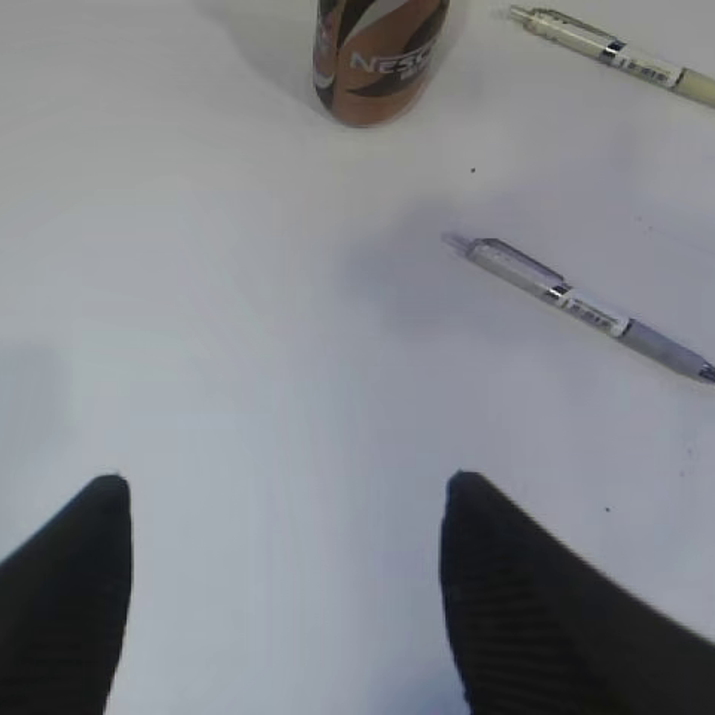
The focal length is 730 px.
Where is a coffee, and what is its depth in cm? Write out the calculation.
Location: (380, 57)
Edges: (313, 64), (431, 64)
Apparent size = 431 − 313 = 118 px
True size ≈ 5.6 cm
Depth = focal length × true size ÷ apparent size = 730 × 5.6 ÷ 118 = 34.6 cm
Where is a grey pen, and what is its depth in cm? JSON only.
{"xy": [586, 312], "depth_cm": 36.1}
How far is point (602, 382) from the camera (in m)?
0.359
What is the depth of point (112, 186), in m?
0.378
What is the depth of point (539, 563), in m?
0.090
